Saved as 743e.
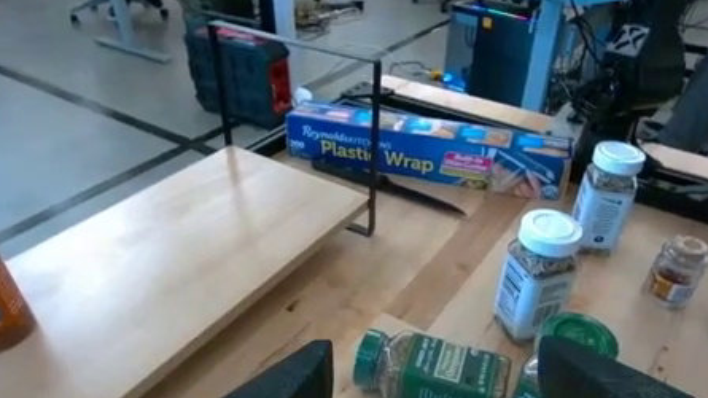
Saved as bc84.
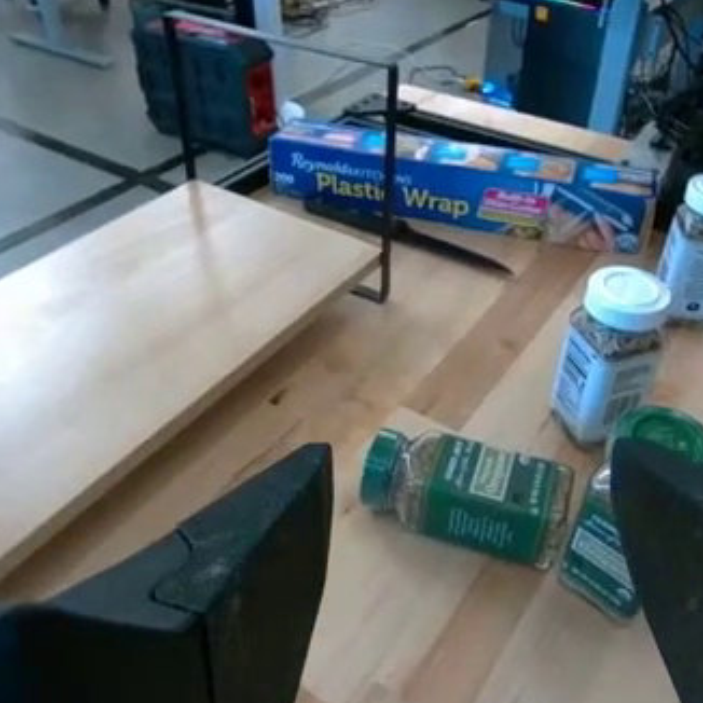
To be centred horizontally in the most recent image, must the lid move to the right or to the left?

Left.

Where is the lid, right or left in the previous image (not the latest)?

Right.

